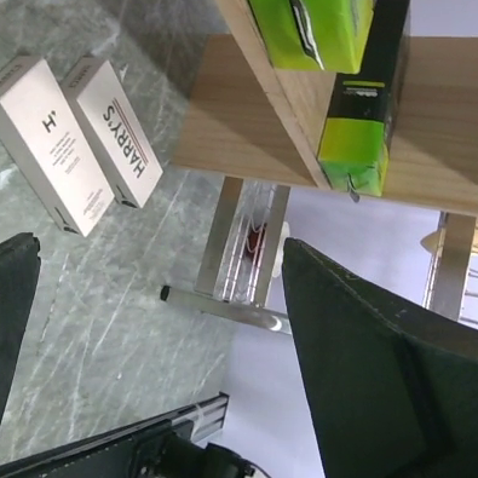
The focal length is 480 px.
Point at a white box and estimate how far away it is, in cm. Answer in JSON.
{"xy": [23, 103], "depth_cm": 36.5}
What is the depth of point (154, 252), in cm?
64.7
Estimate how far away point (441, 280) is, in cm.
55.7
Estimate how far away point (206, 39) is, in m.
0.676
